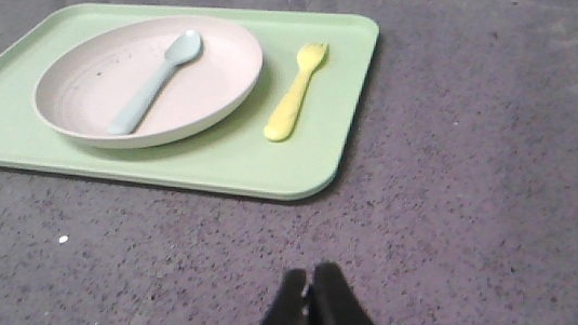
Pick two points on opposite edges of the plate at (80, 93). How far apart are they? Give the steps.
Actual size: about 19.4 cm
Opposite edges: (35, 111), (262, 55)
Size in the image = sqrt((262 - 35)^2 + (111 - 55)^2) = 234 px
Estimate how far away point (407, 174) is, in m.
0.389
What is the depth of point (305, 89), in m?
0.476
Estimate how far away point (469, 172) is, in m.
0.386
